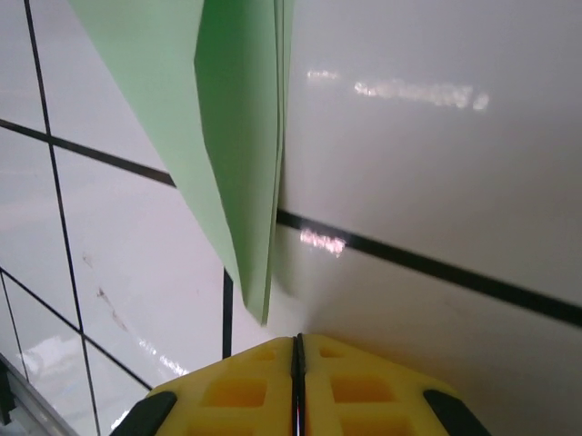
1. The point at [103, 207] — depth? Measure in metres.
0.137
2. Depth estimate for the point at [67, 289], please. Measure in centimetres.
17.9
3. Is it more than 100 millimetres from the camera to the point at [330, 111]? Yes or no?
No
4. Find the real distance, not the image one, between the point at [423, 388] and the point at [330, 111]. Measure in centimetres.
5.6
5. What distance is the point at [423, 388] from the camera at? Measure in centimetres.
6.4
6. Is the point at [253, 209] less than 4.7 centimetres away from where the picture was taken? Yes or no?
No
